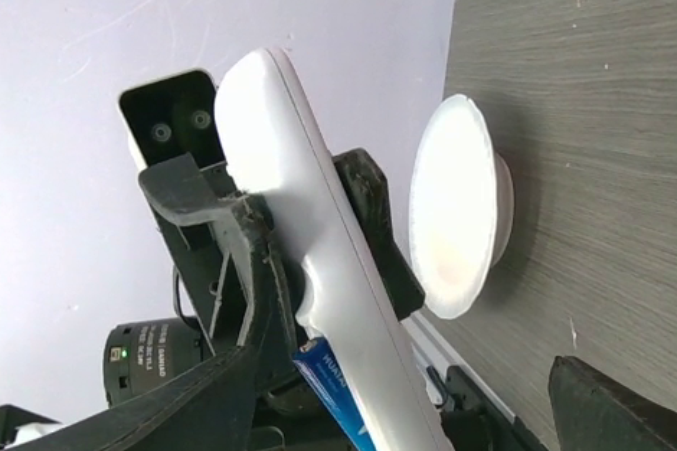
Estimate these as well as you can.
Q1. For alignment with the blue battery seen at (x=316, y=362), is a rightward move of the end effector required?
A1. Nope.

